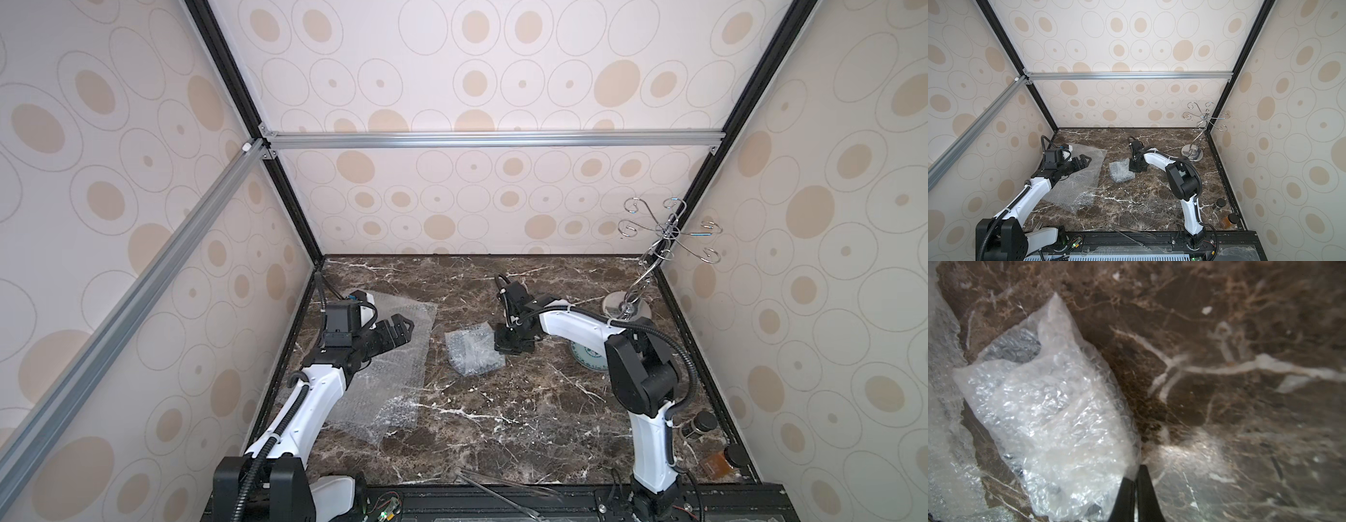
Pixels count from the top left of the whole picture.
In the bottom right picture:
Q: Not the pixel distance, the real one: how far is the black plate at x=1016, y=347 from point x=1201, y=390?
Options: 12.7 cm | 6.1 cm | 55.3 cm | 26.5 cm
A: 12.7 cm
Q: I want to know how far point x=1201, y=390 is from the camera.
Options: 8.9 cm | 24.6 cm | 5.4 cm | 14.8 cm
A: 8.9 cm
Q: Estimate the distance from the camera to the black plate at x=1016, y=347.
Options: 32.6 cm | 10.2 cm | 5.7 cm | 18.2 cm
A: 10.2 cm
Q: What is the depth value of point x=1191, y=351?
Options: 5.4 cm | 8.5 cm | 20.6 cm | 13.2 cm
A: 8.5 cm
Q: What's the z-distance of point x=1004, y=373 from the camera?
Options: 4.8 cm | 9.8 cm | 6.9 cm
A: 9.8 cm
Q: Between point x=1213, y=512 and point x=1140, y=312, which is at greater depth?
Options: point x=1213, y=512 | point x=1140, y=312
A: point x=1213, y=512
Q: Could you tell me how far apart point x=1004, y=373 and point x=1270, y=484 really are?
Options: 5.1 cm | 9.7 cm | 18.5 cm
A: 18.5 cm
